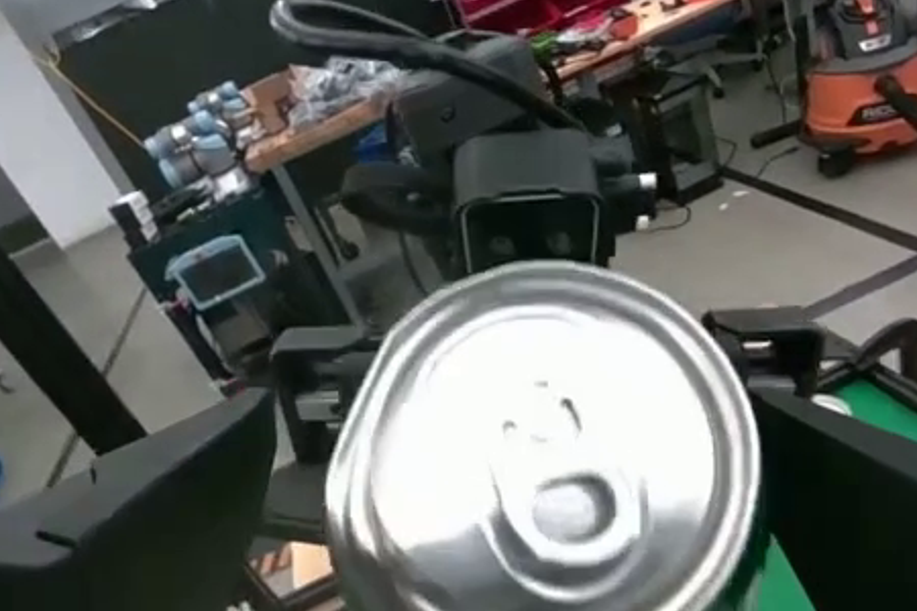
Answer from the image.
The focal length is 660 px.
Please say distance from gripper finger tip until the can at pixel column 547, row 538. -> 3.0 centimetres in a straight line.
